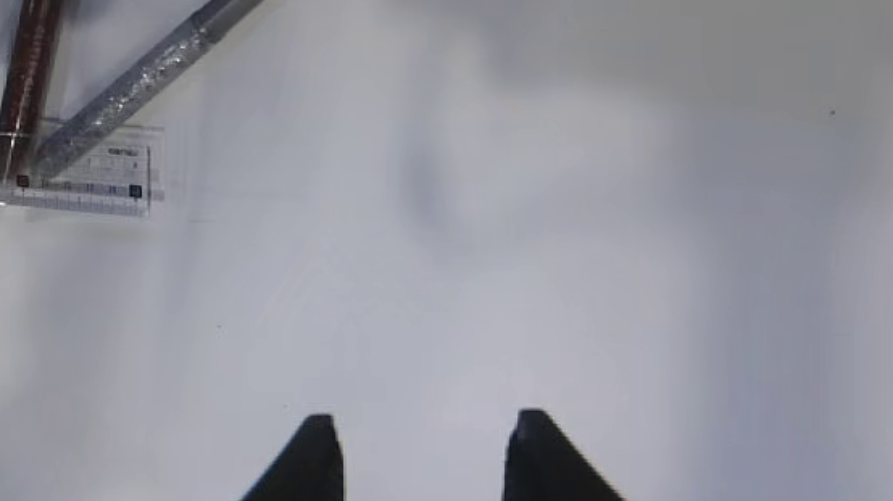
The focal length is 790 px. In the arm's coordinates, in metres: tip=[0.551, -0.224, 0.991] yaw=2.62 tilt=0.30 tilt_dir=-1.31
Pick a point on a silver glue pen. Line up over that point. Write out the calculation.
Silver glue pen: pixel (213, 21)
Where the gripper would land: (513, 228)
Offset right in the image ≈ -0.118 m
Offset up in the image ≈ 0.079 m
Image right, in the arm's axes = (cos(yaw), sin(yaw)) = (cos(2.62), sin(2.62)) = (-0.867, 0.498)
Image up, in the arm's axes = (-sin(yaw), cos(yaw)) = (-0.498, -0.867)
Move = offset right * image right + offset up * image up = -0.118 * (-0.867, 0.498) + 0.079 * (-0.498, -0.867) = (0.063, -0.127) m
New position = tip + move = (0.551, -0.224) + (0.063, -0.127) = (0.614, -0.351) m
Distance to move = sqrt(0.063^2 + (-0.127)^2) = 0.142 m
Lined up before the move (within 0.02 m)? 0.142 >= 0.02, so no
